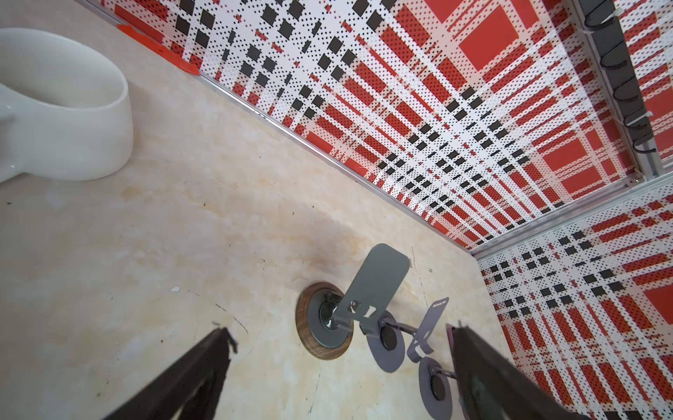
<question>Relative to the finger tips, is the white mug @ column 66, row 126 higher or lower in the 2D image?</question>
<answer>higher</answer>
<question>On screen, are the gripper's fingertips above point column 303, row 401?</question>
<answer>yes</answer>
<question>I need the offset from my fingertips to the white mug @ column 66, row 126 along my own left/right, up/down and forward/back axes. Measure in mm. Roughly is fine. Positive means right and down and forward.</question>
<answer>-213, -58, 129</answer>
